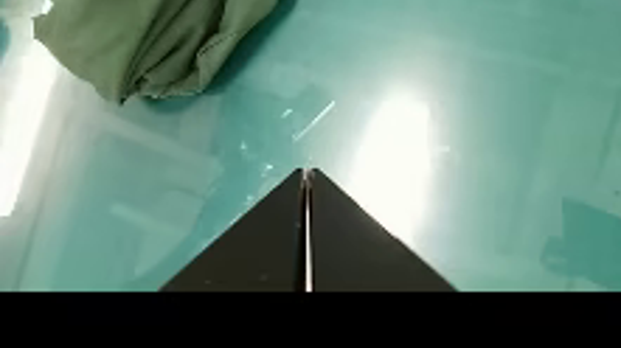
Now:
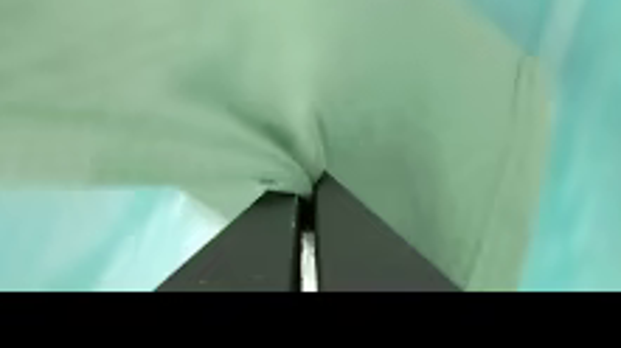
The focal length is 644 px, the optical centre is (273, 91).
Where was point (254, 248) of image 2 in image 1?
on the gripper
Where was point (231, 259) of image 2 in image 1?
on the gripper
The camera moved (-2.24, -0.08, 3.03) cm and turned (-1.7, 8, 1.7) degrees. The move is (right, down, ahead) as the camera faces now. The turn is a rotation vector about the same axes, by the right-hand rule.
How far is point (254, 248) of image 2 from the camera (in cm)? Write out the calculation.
Match in image 1: it moves with the camera, so can't triangulate
Depth ≈ 11.9 cm
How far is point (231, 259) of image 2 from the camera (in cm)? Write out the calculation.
Match in image 1: it moves with the camera, so can't triangulate
Depth ≈ 11.4 cm
